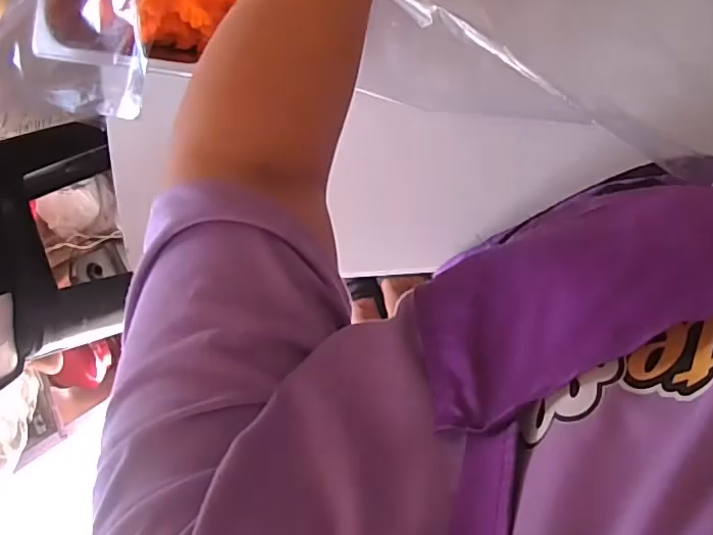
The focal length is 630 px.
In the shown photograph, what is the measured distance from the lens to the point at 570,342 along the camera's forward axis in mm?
196

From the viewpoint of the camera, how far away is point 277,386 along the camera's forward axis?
0.776 feet

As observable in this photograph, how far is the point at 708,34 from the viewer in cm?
43.1

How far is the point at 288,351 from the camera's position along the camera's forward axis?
0.252m
